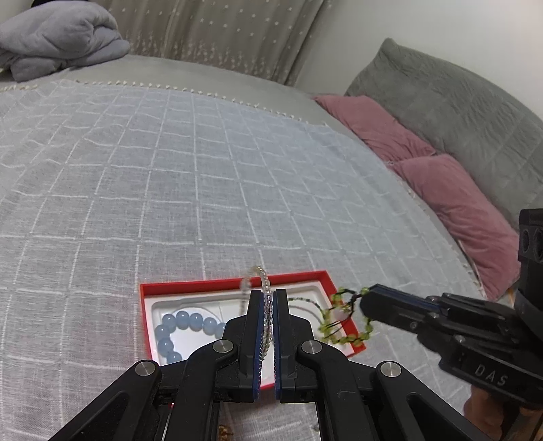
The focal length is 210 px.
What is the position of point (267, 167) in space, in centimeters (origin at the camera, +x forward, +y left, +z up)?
(47.5, 0.9, 11.7)

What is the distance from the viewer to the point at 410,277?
40.0 cm

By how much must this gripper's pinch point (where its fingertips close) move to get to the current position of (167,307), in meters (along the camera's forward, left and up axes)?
(0.044, 0.082, -0.028)

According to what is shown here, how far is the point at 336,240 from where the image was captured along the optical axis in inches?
15.45

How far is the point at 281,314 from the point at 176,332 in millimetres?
106

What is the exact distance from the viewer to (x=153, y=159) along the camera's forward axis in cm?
35.0

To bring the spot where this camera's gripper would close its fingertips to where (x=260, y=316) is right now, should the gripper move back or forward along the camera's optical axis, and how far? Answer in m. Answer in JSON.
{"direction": "back", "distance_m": 0.031}

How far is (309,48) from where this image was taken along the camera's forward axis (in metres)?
1.85

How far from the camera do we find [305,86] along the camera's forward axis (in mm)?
1967

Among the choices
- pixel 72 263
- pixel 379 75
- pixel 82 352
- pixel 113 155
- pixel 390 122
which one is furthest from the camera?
pixel 379 75

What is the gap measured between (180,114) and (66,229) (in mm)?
402

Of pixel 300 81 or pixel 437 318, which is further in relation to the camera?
pixel 300 81

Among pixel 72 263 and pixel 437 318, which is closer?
pixel 437 318

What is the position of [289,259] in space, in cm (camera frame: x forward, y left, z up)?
(31.9, -2.3, -4.2)

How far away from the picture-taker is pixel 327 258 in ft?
1.15

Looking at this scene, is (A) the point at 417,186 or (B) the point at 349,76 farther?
(B) the point at 349,76

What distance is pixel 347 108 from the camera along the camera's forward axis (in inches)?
46.59

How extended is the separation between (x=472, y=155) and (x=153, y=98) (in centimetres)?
121.8

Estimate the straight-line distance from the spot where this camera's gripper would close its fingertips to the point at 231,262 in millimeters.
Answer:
153

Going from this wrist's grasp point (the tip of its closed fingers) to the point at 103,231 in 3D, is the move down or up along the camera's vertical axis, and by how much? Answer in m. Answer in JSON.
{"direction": "up", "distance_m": 0.030}

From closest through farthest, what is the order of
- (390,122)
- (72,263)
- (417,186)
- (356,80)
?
1. (72,263)
2. (417,186)
3. (390,122)
4. (356,80)

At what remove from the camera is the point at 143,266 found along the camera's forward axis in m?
0.22

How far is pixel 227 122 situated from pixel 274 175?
0.735 feet

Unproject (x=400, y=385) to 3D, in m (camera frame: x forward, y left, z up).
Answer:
(0.055, -0.038, -0.047)

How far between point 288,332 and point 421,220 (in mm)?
666

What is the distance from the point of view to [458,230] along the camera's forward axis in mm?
612

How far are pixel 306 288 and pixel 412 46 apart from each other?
5.385ft
